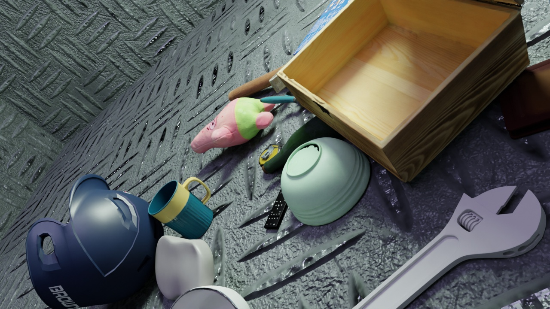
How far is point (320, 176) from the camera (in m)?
0.580
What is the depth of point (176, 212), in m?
0.767
